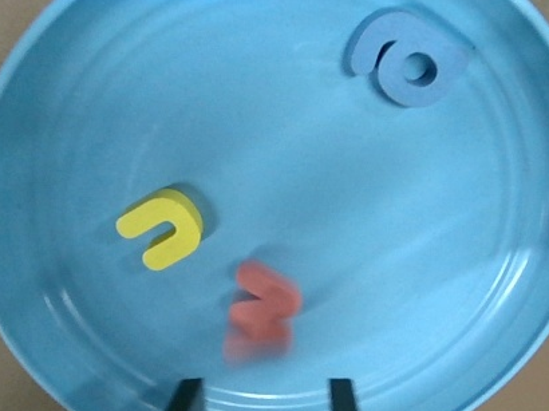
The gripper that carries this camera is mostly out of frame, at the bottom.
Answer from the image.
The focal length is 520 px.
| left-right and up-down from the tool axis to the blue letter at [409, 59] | 44 millimeters right; 107 millimeters up |
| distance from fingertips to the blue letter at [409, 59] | 116 millimeters |
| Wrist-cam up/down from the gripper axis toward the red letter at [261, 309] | Up |
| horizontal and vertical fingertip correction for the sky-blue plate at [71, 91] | 55 millimeters left; 96 millimeters up |
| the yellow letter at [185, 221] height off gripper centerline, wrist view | 56 millimeters up |
